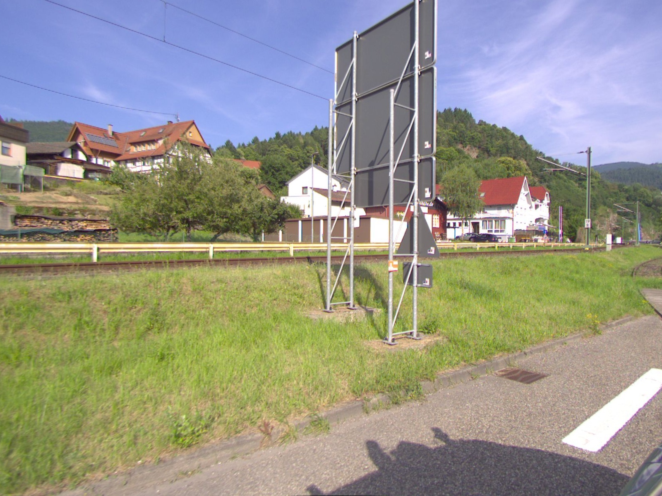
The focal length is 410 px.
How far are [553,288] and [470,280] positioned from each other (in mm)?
2904

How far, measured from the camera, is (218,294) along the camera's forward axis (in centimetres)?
622

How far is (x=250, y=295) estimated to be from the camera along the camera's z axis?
257 inches

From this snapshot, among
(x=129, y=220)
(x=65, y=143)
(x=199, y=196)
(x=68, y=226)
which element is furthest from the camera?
(x=65, y=143)

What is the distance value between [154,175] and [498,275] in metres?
20.7

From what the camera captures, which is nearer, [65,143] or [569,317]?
[569,317]

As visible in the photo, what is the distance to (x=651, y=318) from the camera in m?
8.58

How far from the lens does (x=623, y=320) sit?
8.14 meters

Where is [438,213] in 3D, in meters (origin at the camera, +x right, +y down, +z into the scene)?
(16.22, -4.97, 61.50)

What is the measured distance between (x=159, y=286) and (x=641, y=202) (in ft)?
271

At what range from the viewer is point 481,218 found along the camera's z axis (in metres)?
75.7

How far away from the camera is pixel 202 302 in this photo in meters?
5.93

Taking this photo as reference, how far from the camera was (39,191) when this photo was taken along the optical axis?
119ft

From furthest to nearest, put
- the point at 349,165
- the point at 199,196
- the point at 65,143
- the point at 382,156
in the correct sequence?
the point at 65,143 > the point at 199,196 > the point at 349,165 > the point at 382,156

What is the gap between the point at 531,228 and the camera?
225 feet

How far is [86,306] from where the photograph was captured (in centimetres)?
504

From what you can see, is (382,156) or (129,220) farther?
(129,220)

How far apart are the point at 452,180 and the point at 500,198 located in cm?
1927

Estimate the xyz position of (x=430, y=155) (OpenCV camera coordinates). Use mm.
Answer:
(1394, -1252, 5713)

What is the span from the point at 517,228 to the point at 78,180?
64.1m

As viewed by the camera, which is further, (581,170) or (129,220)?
(581,170)

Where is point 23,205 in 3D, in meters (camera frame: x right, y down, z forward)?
(-21.26, -2.83, 28.91)

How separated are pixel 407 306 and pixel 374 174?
94.6 inches
